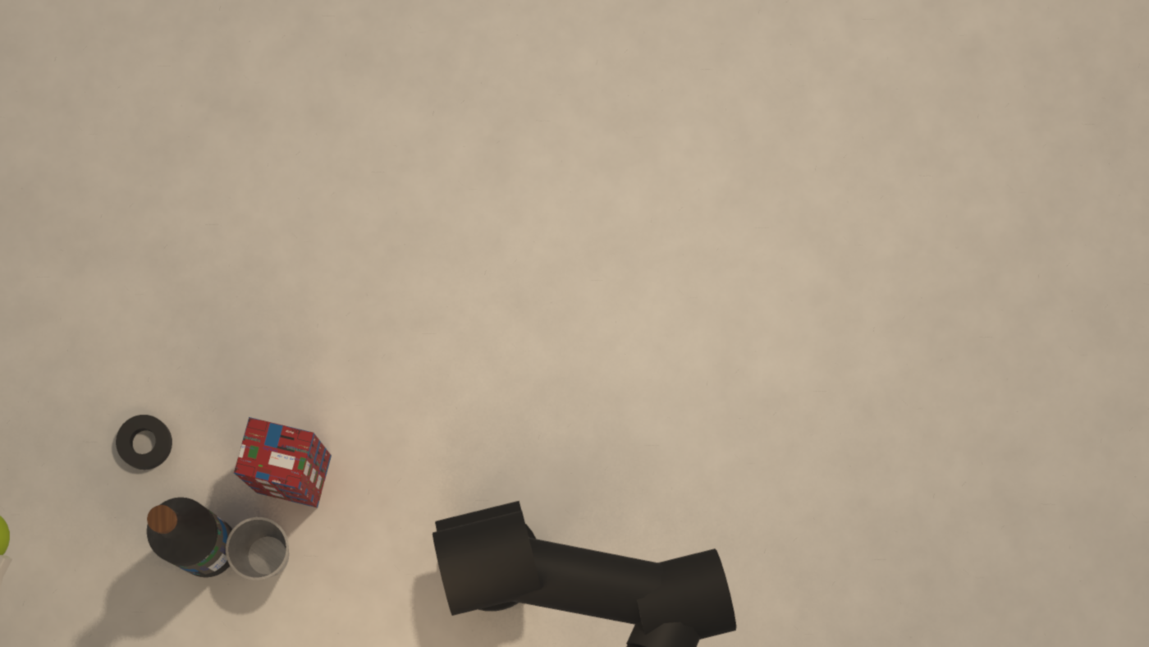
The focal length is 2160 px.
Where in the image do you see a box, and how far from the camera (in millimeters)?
(282, 462), 2494 millimeters

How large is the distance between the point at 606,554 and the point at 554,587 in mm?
73

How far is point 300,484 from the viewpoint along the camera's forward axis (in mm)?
2498

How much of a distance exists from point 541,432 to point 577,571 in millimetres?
379

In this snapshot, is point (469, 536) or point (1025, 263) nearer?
point (469, 536)

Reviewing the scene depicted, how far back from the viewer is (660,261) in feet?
8.973

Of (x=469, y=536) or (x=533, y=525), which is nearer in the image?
(x=469, y=536)

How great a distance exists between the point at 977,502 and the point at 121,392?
107.4 cm

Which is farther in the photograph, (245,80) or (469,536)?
(245,80)

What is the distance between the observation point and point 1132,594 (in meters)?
2.649

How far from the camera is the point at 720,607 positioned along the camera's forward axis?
92.60 inches

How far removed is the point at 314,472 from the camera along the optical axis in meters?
2.580

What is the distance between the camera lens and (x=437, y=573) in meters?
2.655

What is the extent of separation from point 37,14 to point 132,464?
24.02 inches

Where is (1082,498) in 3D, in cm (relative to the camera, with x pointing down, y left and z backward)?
(21.7, -62.9, -267.3)

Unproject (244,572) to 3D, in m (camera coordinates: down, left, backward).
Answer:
(0.298, 0.395, -2.583)

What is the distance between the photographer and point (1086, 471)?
105.50 inches

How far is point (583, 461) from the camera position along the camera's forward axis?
8.804 ft
